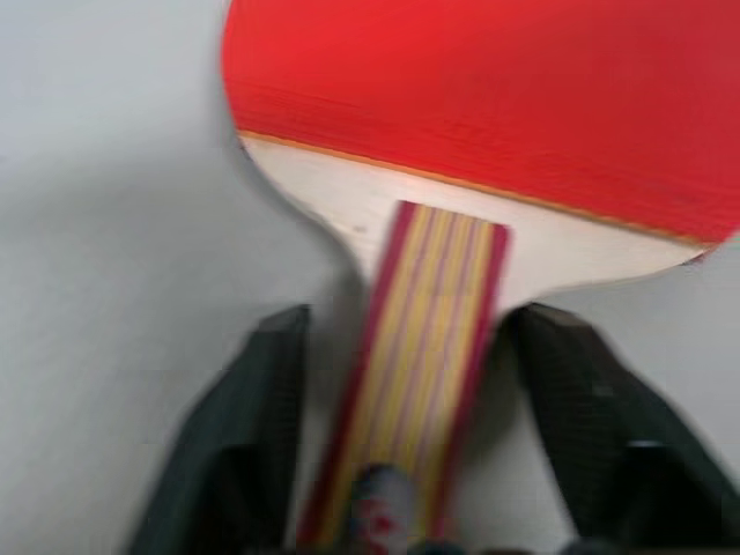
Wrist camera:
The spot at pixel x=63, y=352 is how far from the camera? 4.2 inches
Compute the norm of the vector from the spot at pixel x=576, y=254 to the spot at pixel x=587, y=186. 0.8 inches
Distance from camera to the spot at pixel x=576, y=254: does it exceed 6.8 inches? no
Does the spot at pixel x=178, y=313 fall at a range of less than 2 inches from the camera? no
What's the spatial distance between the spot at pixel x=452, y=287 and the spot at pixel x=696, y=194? 2.7 inches
